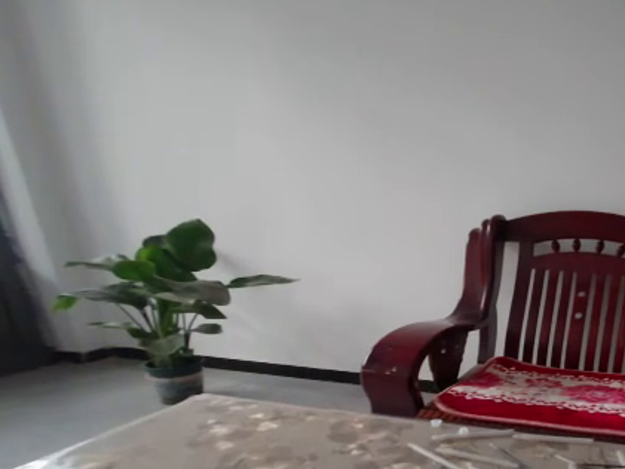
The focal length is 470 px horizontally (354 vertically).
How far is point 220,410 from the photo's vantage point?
2.880ft

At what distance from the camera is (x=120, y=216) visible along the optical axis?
240.3 cm

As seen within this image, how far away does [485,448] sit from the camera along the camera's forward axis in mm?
579

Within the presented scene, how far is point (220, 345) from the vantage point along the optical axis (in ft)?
6.457

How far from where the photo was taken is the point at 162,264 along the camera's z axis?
7.191 feet

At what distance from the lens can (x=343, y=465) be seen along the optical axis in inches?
23.78

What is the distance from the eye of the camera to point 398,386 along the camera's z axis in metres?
1.005

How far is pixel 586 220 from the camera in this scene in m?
1.303

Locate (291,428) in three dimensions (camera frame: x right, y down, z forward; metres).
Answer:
(-0.050, 0.383, 0.752)

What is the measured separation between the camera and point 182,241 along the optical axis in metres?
2.099

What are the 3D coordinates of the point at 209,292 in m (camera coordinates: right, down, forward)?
(-0.293, 0.245, 1.738)
